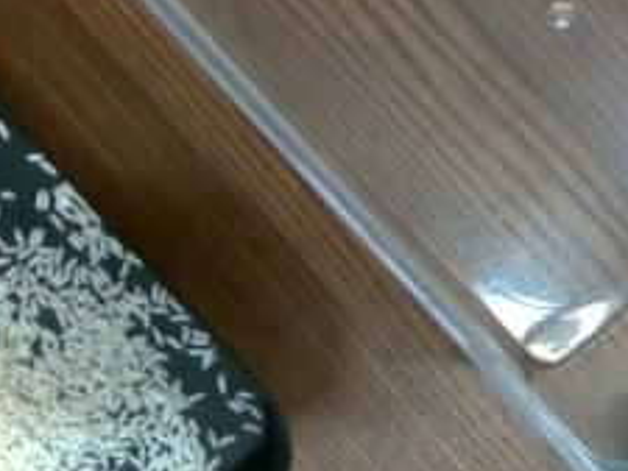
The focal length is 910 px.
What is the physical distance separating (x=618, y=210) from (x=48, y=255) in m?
0.18

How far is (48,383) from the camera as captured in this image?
0.963ft

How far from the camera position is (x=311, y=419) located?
0.973 ft

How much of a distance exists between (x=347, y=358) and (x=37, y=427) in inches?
4.10

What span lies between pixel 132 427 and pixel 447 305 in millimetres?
141

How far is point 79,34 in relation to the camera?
0.29 meters

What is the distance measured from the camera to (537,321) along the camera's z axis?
0.29 metres

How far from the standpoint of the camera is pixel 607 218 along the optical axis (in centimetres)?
29.2

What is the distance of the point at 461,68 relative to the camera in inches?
11.49

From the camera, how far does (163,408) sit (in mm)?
294

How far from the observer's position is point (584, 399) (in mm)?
294

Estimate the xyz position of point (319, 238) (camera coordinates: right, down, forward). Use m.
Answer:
(0.002, 0.002, 0.295)

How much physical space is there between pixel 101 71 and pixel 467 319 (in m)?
0.16

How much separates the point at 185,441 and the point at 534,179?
0.14 metres

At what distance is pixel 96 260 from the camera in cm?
29.2

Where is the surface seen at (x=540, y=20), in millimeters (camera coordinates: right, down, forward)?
(71, -67, 291)

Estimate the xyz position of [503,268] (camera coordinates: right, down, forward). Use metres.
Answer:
(0.061, 0.011, 0.293)

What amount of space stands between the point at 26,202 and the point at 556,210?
6.67 inches
